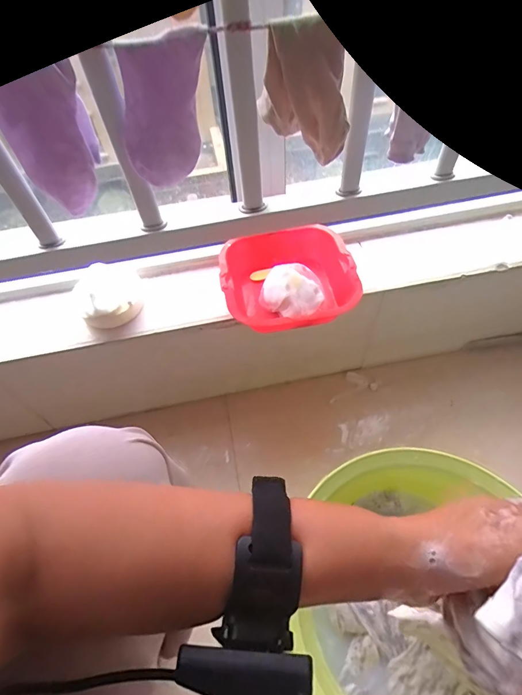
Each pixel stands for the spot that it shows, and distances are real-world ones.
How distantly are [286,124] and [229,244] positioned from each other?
0.688ft

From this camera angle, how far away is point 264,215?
0.48 metres

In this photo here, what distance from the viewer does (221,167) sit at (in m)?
0.54

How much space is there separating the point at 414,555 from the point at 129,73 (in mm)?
420

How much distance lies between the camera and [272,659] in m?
0.20

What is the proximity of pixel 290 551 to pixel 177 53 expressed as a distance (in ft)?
1.29

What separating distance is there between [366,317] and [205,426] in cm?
34.1

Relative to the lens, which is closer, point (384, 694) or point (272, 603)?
point (272, 603)

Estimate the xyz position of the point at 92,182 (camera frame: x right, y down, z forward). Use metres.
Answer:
(-0.172, -0.169, 0.393)

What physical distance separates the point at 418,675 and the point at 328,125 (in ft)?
2.08

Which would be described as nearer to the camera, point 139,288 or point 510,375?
point 139,288

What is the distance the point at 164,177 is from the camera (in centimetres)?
40.2

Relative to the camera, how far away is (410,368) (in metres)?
0.77

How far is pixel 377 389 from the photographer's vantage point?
0.74 meters

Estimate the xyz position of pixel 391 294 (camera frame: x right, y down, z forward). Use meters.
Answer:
(0.204, -0.082, 0.600)

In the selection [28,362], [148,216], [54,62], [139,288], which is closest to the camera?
[54,62]

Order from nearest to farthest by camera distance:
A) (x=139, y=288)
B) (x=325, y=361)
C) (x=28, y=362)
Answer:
1. (x=28, y=362)
2. (x=139, y=288)
3. (x=325, y=361)

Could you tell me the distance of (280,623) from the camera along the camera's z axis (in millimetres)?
204

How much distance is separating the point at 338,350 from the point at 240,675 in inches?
20.98

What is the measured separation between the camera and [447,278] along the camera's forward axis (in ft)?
1.96

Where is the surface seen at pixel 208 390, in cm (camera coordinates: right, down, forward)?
(-9.8, 8.0, 71.7)

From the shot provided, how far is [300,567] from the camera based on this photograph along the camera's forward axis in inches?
7.97

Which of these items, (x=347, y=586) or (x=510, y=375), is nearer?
(x=347, y=586)
